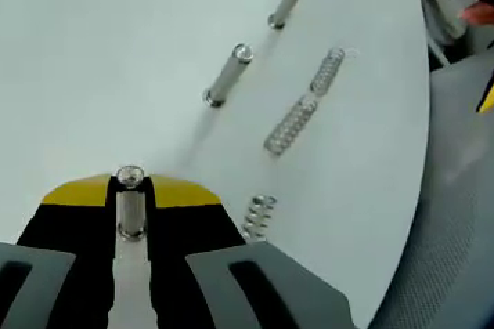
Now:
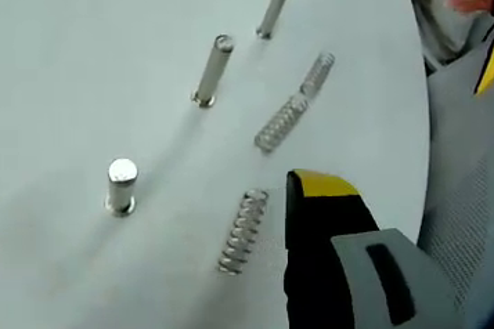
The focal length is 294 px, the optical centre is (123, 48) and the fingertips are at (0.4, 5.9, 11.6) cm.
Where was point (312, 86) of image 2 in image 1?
[321, 84]
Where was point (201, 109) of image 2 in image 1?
[212, 109]
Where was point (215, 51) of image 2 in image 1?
[232, 60]
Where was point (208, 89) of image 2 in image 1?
[222, 91]
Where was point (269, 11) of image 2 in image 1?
[283, 3]
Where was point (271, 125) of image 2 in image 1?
[282, 127]
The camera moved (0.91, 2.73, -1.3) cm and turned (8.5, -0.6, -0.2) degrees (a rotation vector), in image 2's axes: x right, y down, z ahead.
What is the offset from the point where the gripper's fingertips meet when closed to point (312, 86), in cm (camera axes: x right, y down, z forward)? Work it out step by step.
Match in image 1: (321, 84)
Lens distortion: large, but it has little effect on this depth
Without the rotation = (321, 84) rotated by (-8.5, 0.6, 0.2) degrees = (331, 131)
Disparity in y = 131 − 86 = 45 px
Pixels from centre = 131 − 48 = 83 px
Depth = (focal length × move down − pixels from centre × move ahead) ÷ disparity = (294 × 2.73 − 83 × (-1.3)) ÷ 45 = (802.62 − (-107.9)) ÷ 45 = 910.52 ÷ 45 = 20.2 cm
Right of the camera ≈ 15.3 cm
Down from the camera ≈ 3.1 cm
Offset = (right, down, depth) − fingertips = (15.3, 3.1, 20.2) − (0.4, 5.9, 11.6) = (14.9, -2.8, 8.6) cm
Is that point where the fingertips would close? no
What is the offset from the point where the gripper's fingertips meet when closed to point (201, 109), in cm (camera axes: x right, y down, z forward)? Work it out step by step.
Match in image 1: (212, 109)
Lens distortion: small
Without the rotation = (212, 109) rotated by (-8.5, 0.6, 0.2) degrees = (219, 157)
Disparity in y = 157 − 109 = 48 px
Pixels from centre = 157 − 48 = 109 px
Depth = (focal length × move down − pixels from centre × move ahead) ÷ disparity = (294 × 2.73 − 109 × (-1.3)) ÷ 48 = (802.62 − (-141.7)) ÷ 48 = 944.32 ÷ 48 = 19.7 cm
Right of the camera ≈ 5.4 cm
Down from the camera ≈ 4.3 cm
Offset = (right, down, depth) − fingertips = (5.4, 4.3, 19.7) − (0.4, 5.9, 11.6) = (5.0, -1.6, 8.1) cm
Is that point where the fingertips would close? no
